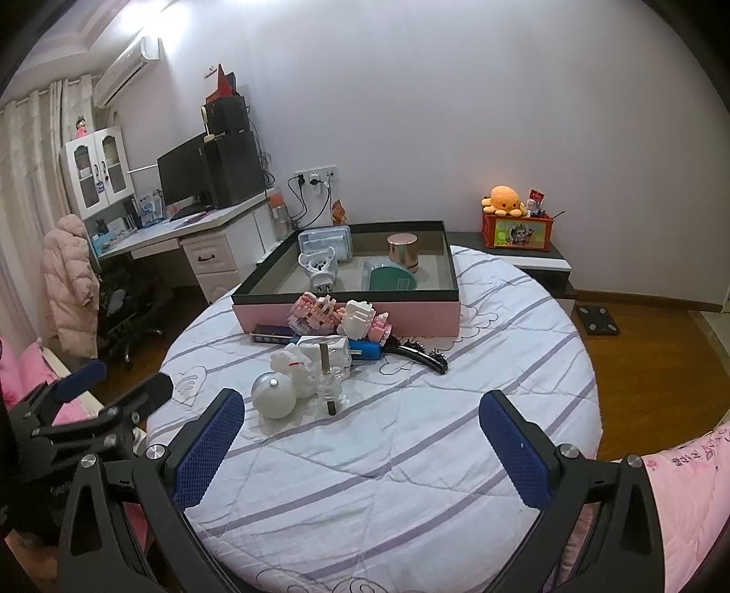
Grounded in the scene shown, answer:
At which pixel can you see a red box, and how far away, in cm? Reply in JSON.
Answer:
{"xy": [516, 227], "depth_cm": 108.0}

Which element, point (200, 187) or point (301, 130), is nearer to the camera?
point (301, 130)

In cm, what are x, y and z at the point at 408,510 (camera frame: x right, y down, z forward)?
(3.4, 13.9, 16.1)

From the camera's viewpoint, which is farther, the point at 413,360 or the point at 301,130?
the point at 301,130

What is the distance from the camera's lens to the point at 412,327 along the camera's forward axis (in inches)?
12.22

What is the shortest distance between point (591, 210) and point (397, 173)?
3.641ft

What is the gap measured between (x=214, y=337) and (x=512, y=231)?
1.223m

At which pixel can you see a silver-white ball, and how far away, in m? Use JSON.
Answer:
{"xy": [274, 396], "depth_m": 0.228}

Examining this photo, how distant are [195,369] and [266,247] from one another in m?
1.213

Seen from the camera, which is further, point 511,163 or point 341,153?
point 341,153

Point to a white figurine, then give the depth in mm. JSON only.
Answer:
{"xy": [297, 370], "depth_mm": 244}

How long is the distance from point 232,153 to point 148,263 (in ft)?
4.330

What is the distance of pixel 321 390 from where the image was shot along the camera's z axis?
0.243 meters

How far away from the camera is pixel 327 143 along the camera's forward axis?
1.263 m

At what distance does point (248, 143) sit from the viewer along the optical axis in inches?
47.19

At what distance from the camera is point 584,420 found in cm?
18.0

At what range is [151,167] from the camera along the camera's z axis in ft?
4.948

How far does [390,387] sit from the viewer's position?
0.261 meters

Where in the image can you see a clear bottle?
(326, 361)

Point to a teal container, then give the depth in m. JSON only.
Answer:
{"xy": [390, 275], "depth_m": 0.349}

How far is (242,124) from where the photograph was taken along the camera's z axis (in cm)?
113.2

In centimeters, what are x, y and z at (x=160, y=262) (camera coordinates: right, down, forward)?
(-186.0, -46.8, 211.6)

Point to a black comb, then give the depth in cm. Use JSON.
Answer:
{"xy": [422, 356], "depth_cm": 27.6}
